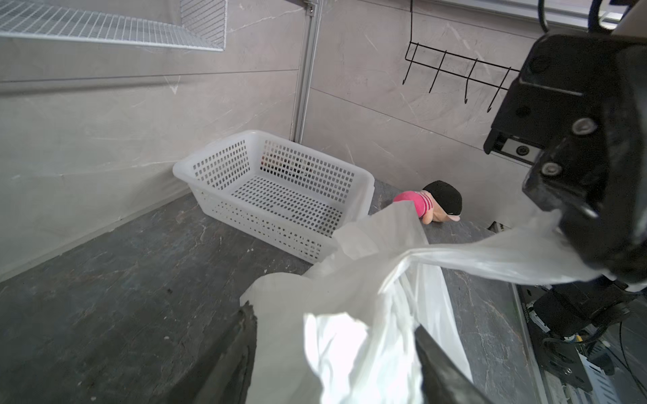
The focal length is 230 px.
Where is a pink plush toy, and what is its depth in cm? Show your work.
Location: (439, 192)
Endpoints: (426, 186), (429, 222)
Span in pixels = √((429 - 426)² + (222 - 186)²) = 36 px
Real span ≈ 9.9 cm
Distance from the camera = focal length · real span / span in pixels = 230 · 9.9 / 36 = 63.2 cm
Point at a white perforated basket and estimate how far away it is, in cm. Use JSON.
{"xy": [281, 191], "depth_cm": 58.3}
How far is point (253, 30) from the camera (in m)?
0.558
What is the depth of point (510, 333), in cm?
40.4
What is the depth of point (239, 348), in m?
0.078
